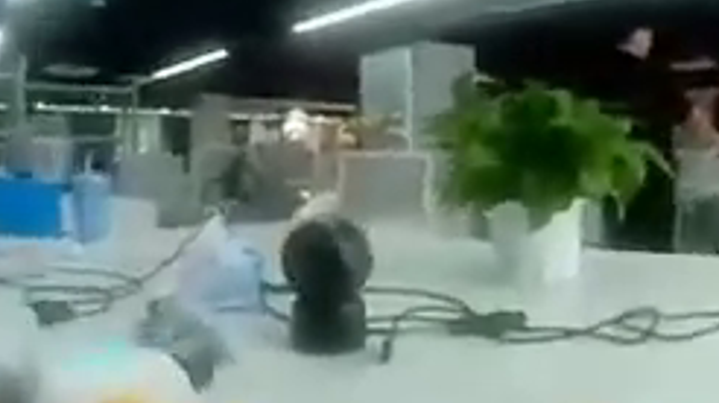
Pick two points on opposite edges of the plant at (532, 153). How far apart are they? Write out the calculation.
Real size ≈ 33.1 cm
Endpoints: (435, 128), (641, 182)
Size in pixels = √((641 − 435)² + (182 − 128)²) = 213 px
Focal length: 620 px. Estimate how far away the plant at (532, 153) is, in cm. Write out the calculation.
Distance from the camera = focal length × real size ÷ size in pixels = 620 × 33.1 ÷ 213 = 96.3 cm
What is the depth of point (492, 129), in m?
0.923
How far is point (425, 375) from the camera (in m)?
0.539
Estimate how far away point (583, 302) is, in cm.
82.1
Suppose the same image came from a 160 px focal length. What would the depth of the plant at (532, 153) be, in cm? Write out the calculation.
Distance from the camera = focal length × real size ÷ size in pixels = 160 × 33.1 ÷ 213 = 24.9 cm
